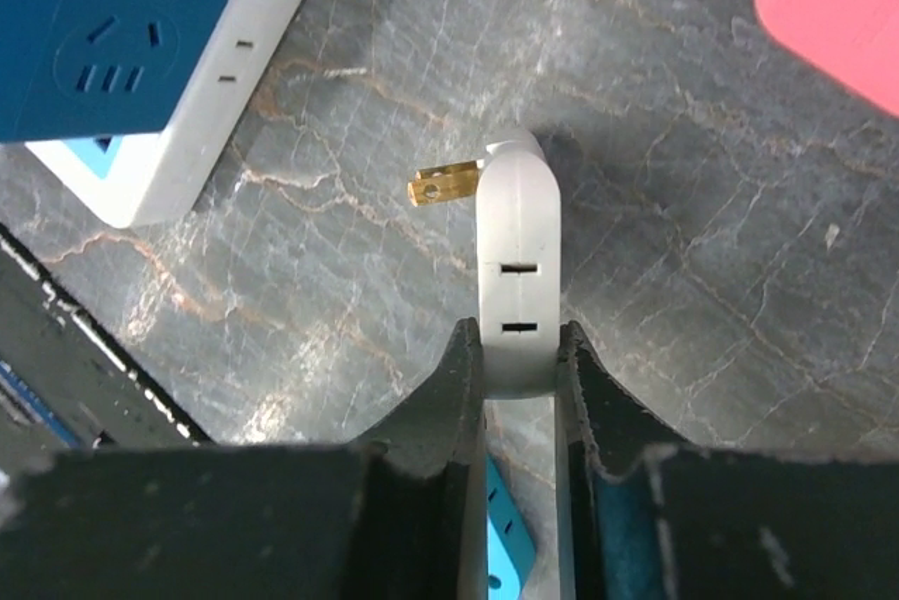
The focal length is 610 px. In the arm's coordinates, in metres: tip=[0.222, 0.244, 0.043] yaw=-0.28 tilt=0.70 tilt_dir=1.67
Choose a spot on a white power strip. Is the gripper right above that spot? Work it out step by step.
White power strip: pixel (135, 176)
Going straight down, the gripper lands at: (567, 288)
Gap right in the image ≈ -0.134 m
Gap up in the image ≈ 0.032 m
Image right, in the arm's axes = (cos(yaw), sin(yaw)) = (cos(-0.28), sin(-0.28)) = (0.961, -0.276)
Image up, in the arm's axes = (-sin(yaw), cos(yaw)) = (0.276, 0.961)
Move = gap right × image right + gap up × image up = -0.134 × (0.961, -0.276) + 0.032 × (0.276, 0.961) = (-0.120, 0.068) m
Goal = tip + move = (0.222, 0.244) + (-0.120, 0.068) = (0.102, 0.312) m
Distance to move = √((-0.120)² + 0.068²) = 0.138 m
Lined up (within 0.02 m)? 0.138 ≥ 0.02, so no
